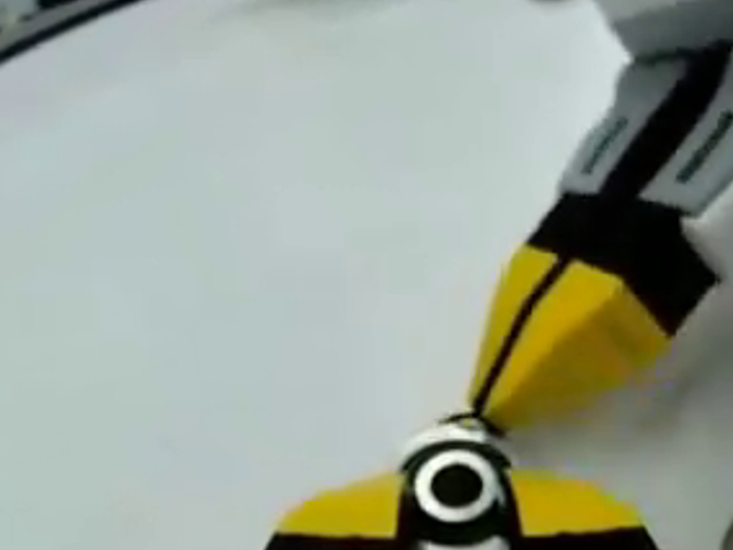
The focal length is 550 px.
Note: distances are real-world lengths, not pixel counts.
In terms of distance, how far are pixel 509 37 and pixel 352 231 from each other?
0.311 metres

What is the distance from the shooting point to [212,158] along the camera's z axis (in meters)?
0.328

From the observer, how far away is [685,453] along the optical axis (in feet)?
0.448

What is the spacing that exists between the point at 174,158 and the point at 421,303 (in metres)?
0.215

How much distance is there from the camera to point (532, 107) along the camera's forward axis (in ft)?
1.074

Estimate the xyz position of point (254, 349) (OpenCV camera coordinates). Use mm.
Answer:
(-42, 28, 199)

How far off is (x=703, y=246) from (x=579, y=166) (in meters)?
0.064

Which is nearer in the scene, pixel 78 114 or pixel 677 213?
pixel 677 213

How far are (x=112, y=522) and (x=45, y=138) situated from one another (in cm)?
39.5

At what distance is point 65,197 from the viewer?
0.321 meters

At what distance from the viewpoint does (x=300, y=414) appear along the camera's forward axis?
0.173m

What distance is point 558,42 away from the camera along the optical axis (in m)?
0.432

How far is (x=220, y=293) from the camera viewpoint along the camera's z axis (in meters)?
0.225

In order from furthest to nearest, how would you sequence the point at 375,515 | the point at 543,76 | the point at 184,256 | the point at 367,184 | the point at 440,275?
the point at 543,76 → the point at 367,184 → the point at 184,256 → the point at 440,275 → the point at 375,515

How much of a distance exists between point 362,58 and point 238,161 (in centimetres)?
18.9

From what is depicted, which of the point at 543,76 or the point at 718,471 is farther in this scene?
the point at 543,76

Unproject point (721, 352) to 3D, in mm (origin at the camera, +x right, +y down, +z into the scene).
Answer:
(121, 30, 160)

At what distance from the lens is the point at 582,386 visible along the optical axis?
125mm

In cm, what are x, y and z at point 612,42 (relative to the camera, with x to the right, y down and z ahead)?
(21.9, -20.9, 42.6)

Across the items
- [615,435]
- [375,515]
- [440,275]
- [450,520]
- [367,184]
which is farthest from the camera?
[367,184]

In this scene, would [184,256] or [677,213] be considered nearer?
[677,213]

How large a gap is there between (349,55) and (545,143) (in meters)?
0.236

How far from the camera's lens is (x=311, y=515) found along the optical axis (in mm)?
94
